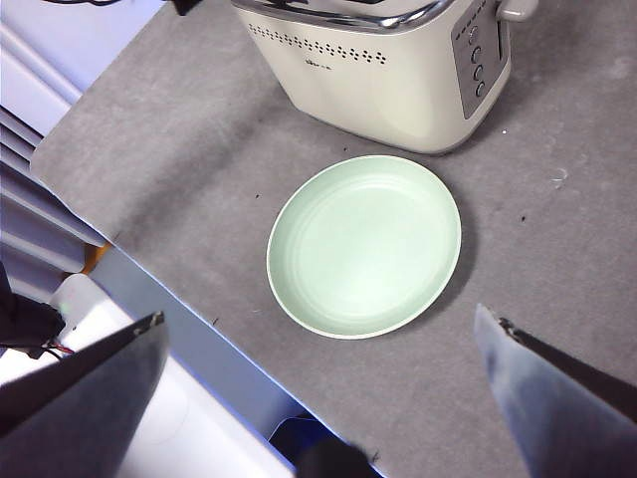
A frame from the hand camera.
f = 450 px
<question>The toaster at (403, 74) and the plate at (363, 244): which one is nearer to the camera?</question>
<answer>The toaster.</answer>
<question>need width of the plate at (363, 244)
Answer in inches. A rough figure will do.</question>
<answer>Roughly 8 in.</answer>
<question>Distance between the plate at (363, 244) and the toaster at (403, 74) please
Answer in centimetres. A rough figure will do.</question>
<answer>Roughly 17 cm.</answer>
